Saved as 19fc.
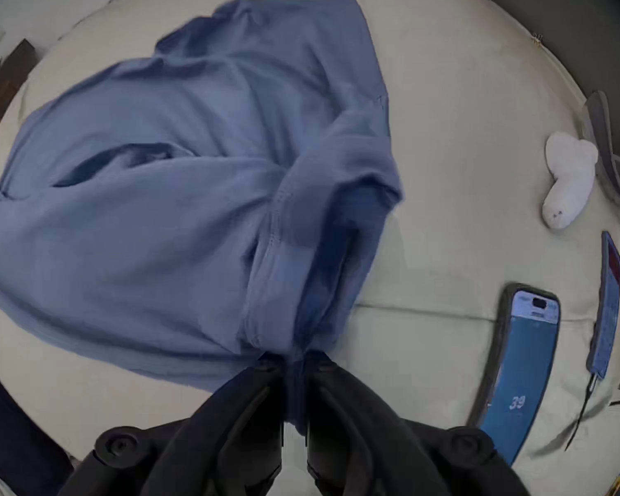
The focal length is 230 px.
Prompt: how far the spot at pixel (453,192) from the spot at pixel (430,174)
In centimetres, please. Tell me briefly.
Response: 2.0 cm or so.

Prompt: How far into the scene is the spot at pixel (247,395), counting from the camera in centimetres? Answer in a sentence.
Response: Its depth is about 6.8 cm.

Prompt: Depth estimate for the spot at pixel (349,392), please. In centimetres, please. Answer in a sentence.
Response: It's roughly 7.0 cm from the lens.

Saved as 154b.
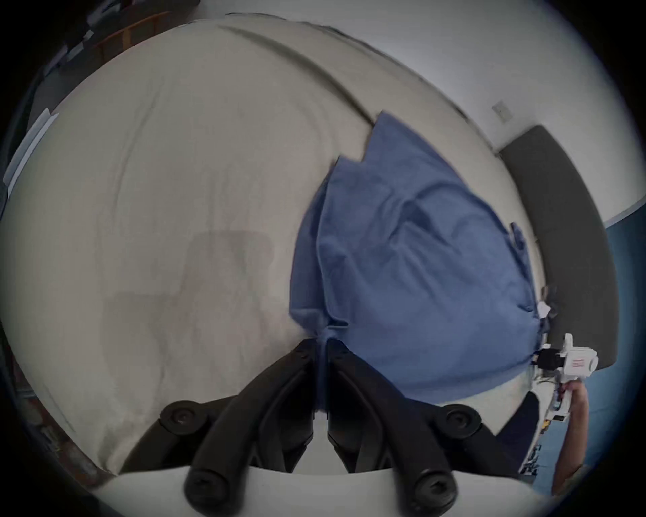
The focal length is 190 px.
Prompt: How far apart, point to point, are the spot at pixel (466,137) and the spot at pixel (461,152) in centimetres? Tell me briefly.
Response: About 25.2 cm.

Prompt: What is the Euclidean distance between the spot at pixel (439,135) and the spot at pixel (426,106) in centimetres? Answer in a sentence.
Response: That's roughly 16.5 cm.

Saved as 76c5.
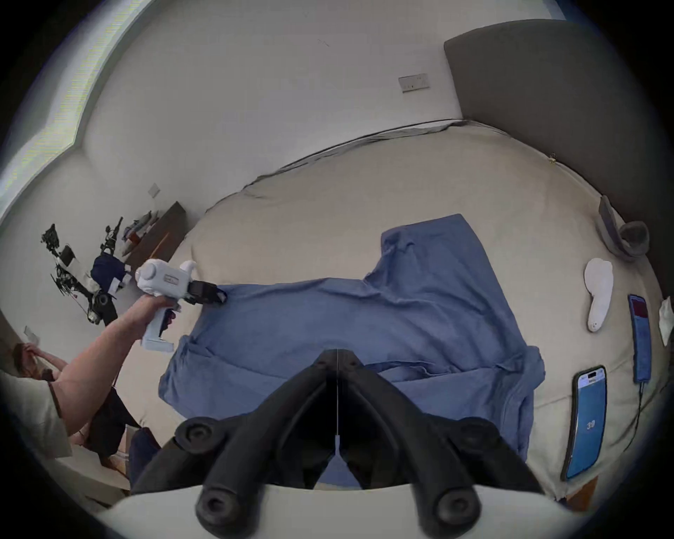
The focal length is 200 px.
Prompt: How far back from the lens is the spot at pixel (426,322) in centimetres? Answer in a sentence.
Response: That's 24.8 cm.

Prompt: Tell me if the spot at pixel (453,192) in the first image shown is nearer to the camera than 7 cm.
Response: no

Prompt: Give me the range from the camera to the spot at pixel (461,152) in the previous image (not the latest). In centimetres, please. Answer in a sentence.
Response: It's roughly 33.4 cm from the lens.

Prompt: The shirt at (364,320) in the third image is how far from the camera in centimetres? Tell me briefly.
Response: 28.8 cm, roughly.

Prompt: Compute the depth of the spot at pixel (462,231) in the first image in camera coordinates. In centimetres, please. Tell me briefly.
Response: Looks like 13.4 cm.

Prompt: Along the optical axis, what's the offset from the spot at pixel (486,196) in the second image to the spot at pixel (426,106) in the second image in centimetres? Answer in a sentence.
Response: I'd say 4.8 cm.

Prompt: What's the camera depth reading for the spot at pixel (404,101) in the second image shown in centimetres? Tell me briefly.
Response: Around 30.2 cm.

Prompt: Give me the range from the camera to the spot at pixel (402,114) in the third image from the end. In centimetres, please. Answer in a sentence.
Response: I'd estimate 14.7 cm.

